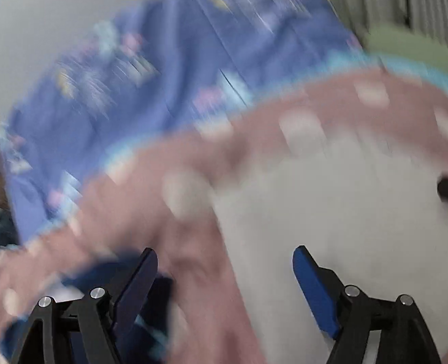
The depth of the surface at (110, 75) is 20 inches.
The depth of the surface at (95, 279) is 7 inches.
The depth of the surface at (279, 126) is 13 inches.
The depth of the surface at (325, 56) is 21 inches.
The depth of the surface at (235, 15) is 21 inches.
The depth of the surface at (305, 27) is 21 inches.
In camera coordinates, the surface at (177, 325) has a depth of 7 inches.
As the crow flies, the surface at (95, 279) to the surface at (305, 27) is 34 inches.
